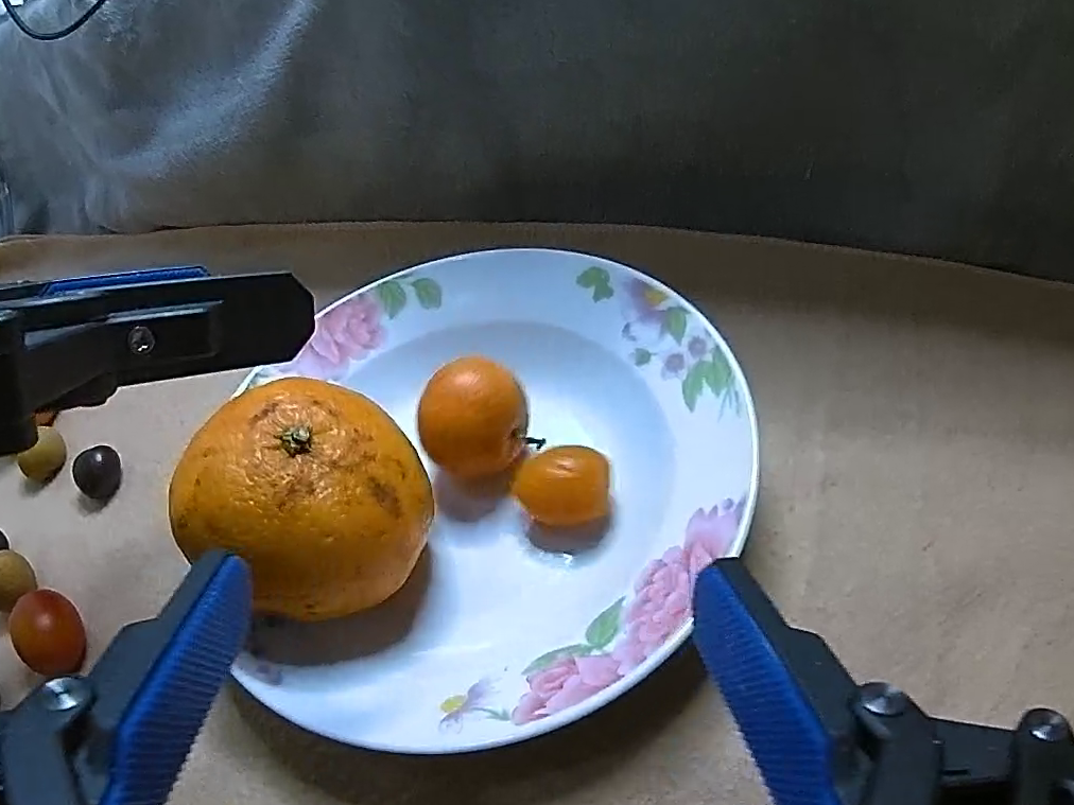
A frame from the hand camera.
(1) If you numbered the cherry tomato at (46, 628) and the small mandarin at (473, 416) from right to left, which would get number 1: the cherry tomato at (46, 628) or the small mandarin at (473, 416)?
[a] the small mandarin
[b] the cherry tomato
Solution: [a]
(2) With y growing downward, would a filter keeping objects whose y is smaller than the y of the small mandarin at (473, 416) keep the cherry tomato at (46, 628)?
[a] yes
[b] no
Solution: [b]
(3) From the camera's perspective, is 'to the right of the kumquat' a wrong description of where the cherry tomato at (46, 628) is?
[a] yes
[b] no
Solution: [a]
